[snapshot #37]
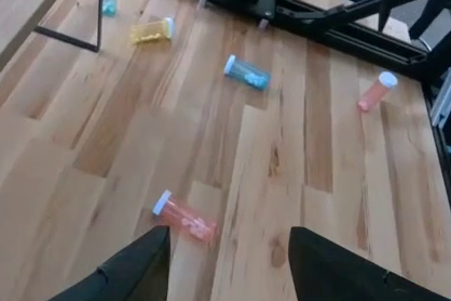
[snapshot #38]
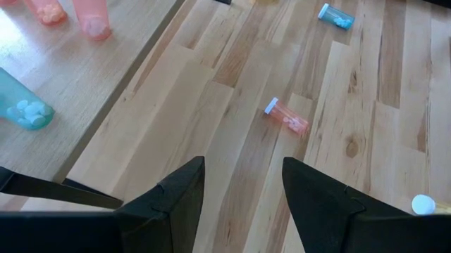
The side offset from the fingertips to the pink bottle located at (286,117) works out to 7.7 centimetres right.
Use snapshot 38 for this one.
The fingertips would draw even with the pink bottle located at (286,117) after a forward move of 22.7 centimetres.
